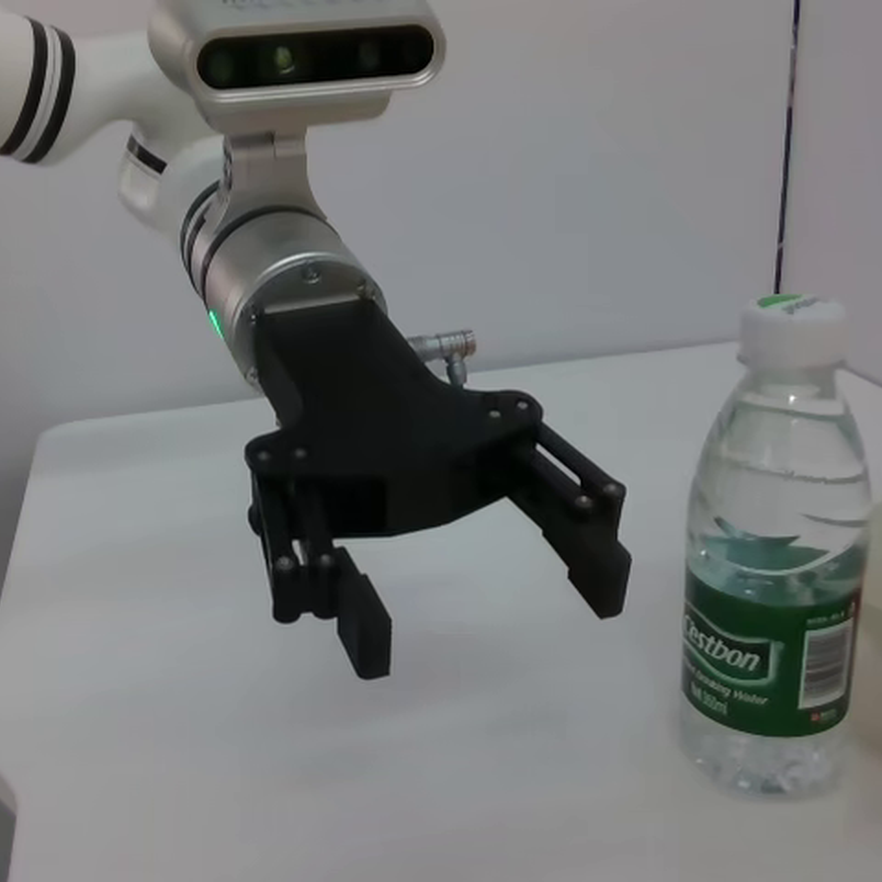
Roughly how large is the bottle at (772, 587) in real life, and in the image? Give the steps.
Actual size ≈ 17.8 cm
Edges: (757, 792), (795, 296)
Size in pixels = √((795 - 757)² + (792 - 296)²) = 497 px
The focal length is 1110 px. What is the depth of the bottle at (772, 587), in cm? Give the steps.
Distance = focal length × actual size / size in pixels = 1110 × 17.8 / 497 = 39.8 cm
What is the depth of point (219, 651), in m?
0.524
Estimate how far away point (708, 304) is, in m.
0.909
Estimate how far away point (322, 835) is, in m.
0.404
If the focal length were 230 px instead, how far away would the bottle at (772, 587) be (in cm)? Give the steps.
Distance = focal length × actual size / size in pixels = 230 × 17.8 / 497 = 8.2 cm
